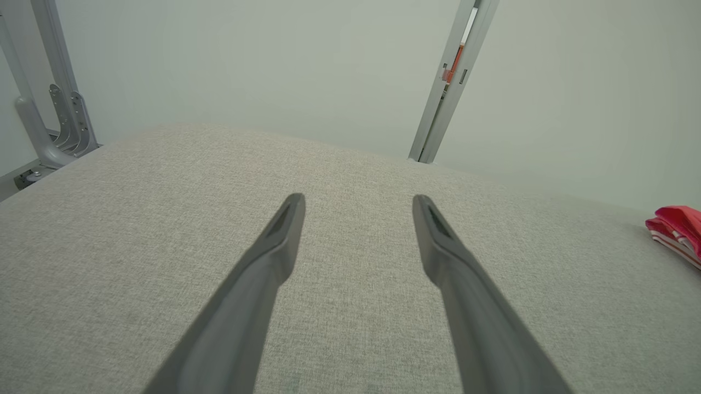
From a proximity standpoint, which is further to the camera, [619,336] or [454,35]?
[454,35]

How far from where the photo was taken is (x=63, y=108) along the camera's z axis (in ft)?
2.467

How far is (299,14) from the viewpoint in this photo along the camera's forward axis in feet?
1.975

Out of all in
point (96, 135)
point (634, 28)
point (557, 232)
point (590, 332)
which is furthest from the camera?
point (96, 135)

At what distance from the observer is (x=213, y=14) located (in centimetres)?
61.4

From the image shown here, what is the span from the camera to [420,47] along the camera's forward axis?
62.3 centimetres

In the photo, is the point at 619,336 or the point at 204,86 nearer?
the point at 619,336

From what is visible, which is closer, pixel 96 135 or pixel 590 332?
pixel 590 332

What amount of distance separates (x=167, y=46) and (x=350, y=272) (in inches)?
30.20

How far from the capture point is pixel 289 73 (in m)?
0.674

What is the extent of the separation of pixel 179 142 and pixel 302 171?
0.596 feet

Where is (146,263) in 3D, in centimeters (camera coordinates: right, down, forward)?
(-15.9, 6.0, 20.2)

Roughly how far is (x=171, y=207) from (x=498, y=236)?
0.351 m

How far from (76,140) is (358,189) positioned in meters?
0.985

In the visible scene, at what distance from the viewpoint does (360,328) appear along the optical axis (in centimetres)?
19.1

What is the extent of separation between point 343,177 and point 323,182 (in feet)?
0.110

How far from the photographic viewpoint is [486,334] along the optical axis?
0.057m

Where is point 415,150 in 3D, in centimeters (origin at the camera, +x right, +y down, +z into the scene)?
(18.7, -10.5, 76.4)

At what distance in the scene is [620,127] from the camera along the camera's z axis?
2.232 ft

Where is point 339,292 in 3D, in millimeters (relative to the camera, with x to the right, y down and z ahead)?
(-8, 84, 210)

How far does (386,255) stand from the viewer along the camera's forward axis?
0.250 metres

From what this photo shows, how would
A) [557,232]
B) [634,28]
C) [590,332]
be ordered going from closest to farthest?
[590,332], [557,232], [634,28]

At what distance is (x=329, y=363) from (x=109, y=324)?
146 millimetres
